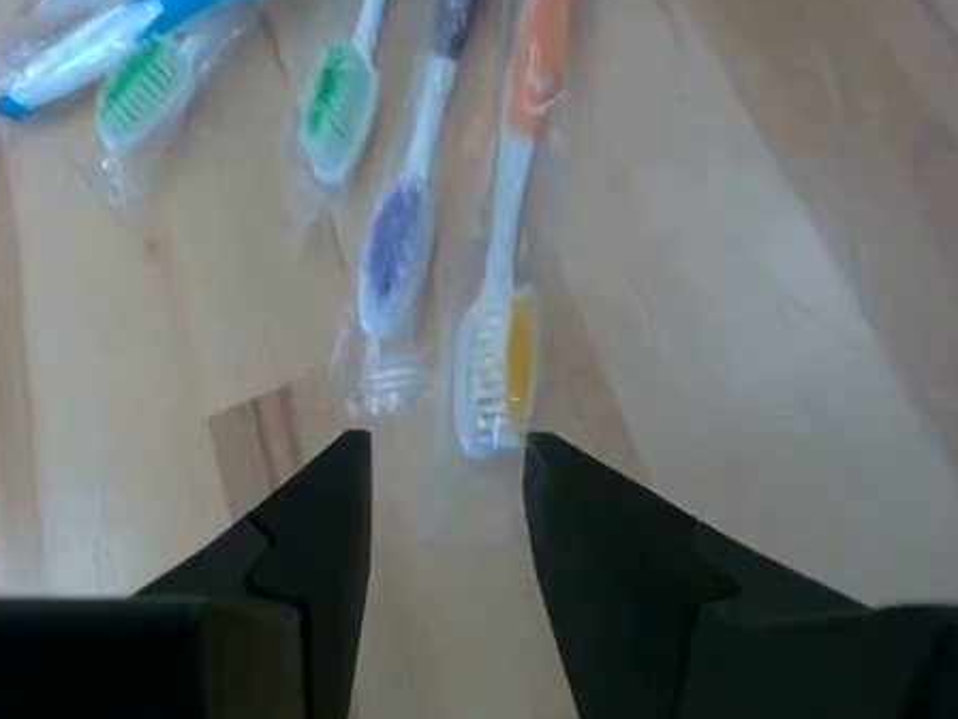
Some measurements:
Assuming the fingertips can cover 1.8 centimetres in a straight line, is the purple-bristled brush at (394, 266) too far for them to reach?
Yep
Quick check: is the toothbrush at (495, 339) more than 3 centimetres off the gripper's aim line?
Nope
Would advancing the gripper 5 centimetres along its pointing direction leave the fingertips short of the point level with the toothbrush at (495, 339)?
Nope
